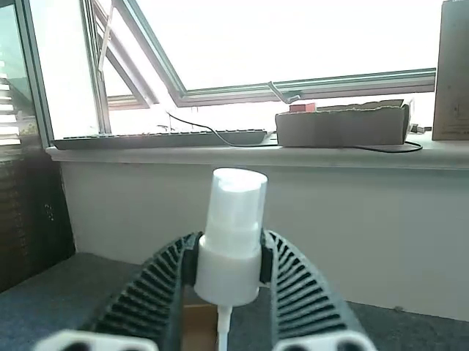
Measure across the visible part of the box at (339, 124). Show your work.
Real size ≈ 17.9 cm
Opposite edges: (277, 127), (409, 121)
Apparent size = √((409 - 277)² + (127 - 121)²) = 132 px
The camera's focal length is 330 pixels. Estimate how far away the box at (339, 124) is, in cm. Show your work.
Distance from the camera = focal length × real size / apparent size = 330 × 17.9 / 132 = 44.7 cm
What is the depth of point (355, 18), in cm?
98.3
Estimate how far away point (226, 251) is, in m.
0.116
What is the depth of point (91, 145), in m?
0.676
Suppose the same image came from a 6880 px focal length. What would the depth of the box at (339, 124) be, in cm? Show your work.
Distance from the camera = focal length × real size / apparent size = 6880 × 17.9 / 132 = 933.0 cm
